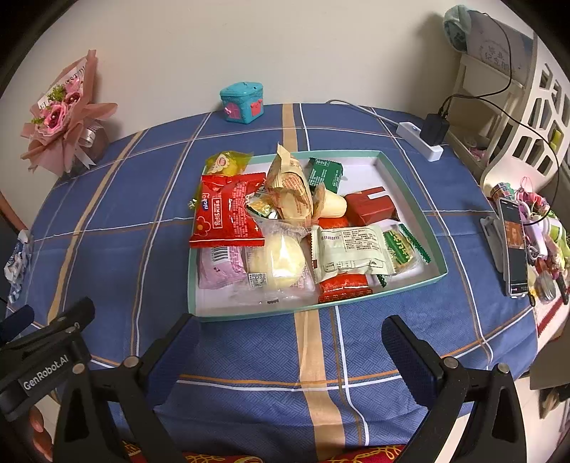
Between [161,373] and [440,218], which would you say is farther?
[440,218]

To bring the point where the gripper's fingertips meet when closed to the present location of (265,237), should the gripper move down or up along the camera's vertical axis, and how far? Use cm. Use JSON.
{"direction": "up", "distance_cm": 5.0}

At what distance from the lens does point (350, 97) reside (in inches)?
18.51

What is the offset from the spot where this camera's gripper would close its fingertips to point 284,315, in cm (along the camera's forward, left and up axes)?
(9.1, 0.6, -3.1)

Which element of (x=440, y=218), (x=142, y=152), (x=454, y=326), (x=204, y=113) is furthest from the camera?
(x=204, y=113)

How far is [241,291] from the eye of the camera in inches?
9.15

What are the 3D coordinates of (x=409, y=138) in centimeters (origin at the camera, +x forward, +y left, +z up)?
(38.9, -27.0, 25.1)

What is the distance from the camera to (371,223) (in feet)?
0.886

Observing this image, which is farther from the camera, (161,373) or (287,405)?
(287,405)

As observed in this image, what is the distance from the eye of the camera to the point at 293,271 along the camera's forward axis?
0.706ft

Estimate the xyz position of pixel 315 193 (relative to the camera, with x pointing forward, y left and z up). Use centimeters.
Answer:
(25.2, -3.2, 6.7)

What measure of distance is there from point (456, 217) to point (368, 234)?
210 millimetres

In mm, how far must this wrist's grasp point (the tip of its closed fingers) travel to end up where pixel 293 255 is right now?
93

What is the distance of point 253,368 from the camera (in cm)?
19.1

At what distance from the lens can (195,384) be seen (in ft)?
0.583

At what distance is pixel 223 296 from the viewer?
23.0 centimetres

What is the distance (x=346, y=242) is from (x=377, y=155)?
20.5cm

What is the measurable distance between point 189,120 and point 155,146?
127 millimetres

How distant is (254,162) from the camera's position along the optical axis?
316 millimetres

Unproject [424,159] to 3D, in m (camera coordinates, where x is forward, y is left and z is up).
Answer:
(0.367, -0.287, 0.193)

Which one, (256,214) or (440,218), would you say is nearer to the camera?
(256,214)

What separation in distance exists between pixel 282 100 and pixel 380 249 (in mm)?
482

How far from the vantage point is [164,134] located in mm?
433

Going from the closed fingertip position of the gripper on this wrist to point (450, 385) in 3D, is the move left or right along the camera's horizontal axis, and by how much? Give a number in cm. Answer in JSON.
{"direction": "right", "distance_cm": 5.3}

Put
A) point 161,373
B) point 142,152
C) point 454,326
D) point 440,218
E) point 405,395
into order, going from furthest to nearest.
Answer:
point 142,152 → point 440,218 → point 454,326 → point 405,395 → point 161,373

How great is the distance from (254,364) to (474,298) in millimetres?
295

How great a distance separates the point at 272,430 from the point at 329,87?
26.58 inches
